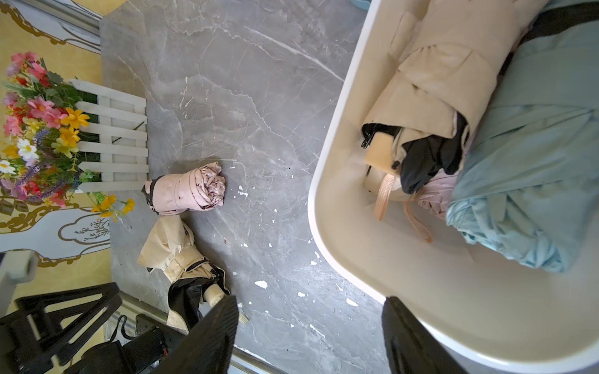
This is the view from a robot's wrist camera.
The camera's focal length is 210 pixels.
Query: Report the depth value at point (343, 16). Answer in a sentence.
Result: The camera is separated from point (343, 16) by 11.3 in.
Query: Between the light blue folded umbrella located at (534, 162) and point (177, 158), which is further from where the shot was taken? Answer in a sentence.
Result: Comparing how far point (177, 158) and the light blue folded umbrella located at (534, 162) are from the camera, the farther is point (177, 158).
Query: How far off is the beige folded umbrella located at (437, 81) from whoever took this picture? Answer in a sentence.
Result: The beige folded umbrella located at (437, 81) has a depth from the camera of 5.3 in.
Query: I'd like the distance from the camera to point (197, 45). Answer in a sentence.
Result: The estimated depth of point (197, 45) from the camera is 16.5 in.
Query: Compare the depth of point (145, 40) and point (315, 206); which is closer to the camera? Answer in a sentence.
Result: Point (145, 40) and point (315, 206) differ in depth, and the closer of them is point (315, 206).
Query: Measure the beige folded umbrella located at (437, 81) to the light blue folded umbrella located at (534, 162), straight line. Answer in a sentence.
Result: The vector from the beige folded umbrella located at (437, 81) to the light blue folded umbrella located at (534, 162) has a length of 2.8 in.
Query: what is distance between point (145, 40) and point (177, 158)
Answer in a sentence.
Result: Measured point to point, point (145, 40) and point (177, 158) are 11.2 in apart.
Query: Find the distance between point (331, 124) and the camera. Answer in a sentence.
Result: Measured from the camera, point (331, 124) is 5.9 in away.
